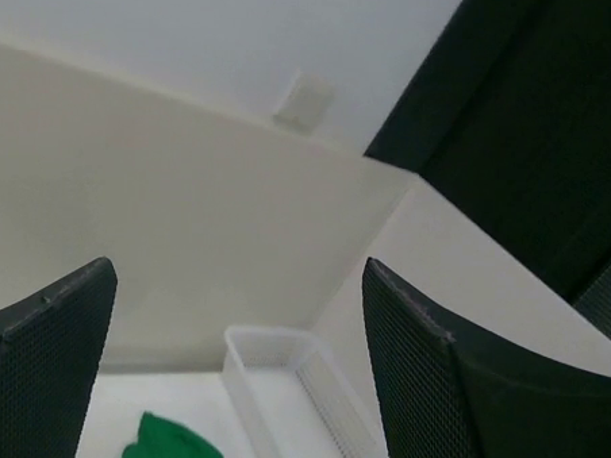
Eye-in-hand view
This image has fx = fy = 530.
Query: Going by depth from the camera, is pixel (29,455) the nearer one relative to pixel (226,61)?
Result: yes
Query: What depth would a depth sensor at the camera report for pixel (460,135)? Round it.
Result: approximately 1.09 m
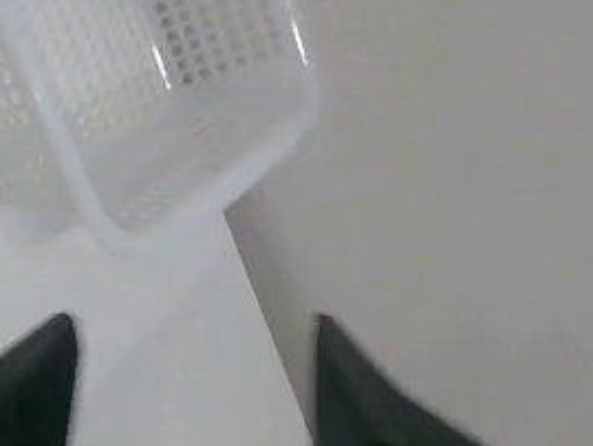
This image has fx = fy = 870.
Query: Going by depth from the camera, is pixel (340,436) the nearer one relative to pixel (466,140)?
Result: yes
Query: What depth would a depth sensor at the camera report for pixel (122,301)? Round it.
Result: approximately 0.55 m
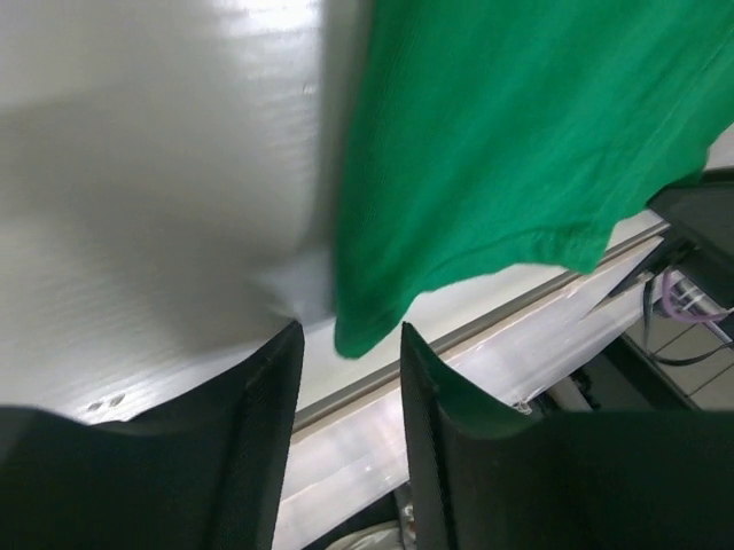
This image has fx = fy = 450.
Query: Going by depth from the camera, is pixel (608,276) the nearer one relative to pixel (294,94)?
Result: no
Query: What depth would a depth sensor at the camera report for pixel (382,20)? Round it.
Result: approximately 0.08 m
